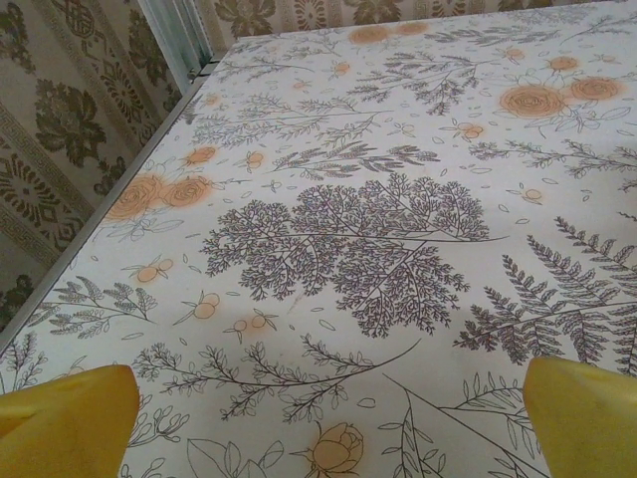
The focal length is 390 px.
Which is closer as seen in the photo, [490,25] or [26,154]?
[26,154]

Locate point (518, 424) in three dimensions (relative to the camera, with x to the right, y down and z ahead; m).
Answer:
(0.071, 0.067, 0.138)

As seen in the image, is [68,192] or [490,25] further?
[490,25]

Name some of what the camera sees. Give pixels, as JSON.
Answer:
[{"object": "metal edge rail", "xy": [100, 214]}]

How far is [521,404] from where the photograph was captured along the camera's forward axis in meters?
0.14

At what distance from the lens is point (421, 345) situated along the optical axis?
0.537 ft

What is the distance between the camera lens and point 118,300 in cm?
20.8

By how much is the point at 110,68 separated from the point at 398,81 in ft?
0.88

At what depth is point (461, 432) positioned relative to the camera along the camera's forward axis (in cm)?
13.9

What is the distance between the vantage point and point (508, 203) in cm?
20.6

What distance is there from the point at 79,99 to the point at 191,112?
9.7 centimetres

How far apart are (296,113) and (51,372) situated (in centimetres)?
22.9

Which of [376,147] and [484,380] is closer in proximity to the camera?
[484,380]

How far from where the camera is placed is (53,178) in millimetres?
309

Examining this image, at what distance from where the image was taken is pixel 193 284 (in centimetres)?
20.6

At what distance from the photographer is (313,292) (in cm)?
19.0

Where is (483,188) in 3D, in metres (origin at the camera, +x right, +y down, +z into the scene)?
(0.090, -0.029, 0.216)

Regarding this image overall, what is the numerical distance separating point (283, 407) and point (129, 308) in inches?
4.04
